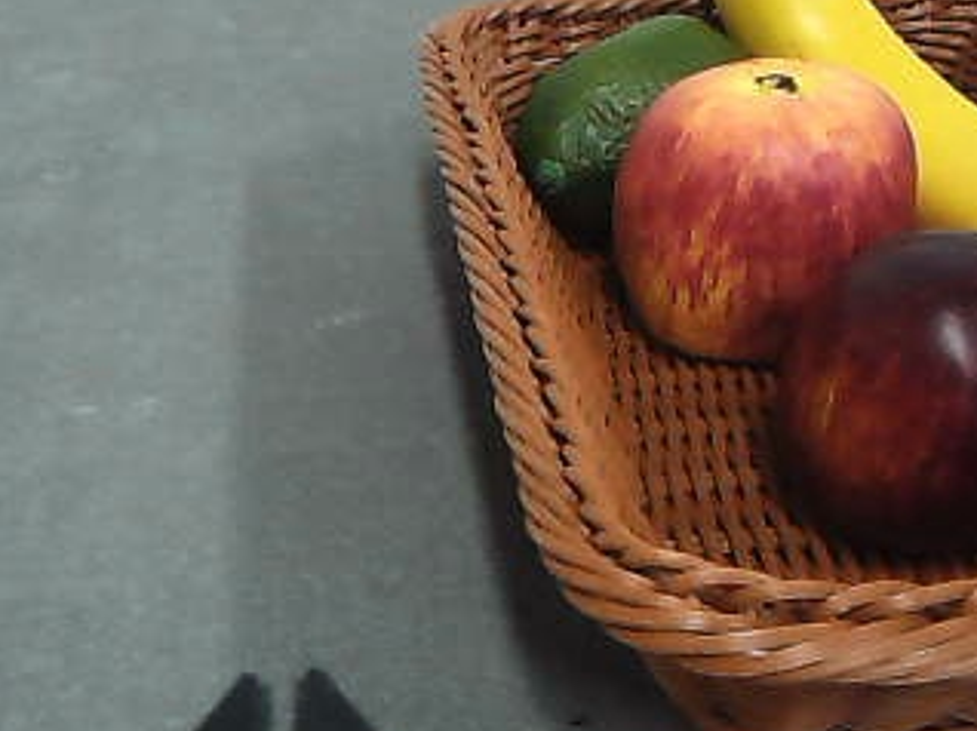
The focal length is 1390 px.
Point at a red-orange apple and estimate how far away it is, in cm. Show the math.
Pixel: (769, 170)
Endpoints: (765, 59), (765, 360)
Span in the image = 360 − 59 = 301 px
Real span ≈ 7.2 cm
Depth = focal length × real span / span in the image = 1390 × 7.2 / 301 = 33.2 cm
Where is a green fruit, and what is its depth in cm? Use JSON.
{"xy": [585, 109], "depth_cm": 38.1}
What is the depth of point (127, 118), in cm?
54.6
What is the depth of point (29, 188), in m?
0.495
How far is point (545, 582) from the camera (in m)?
0.305
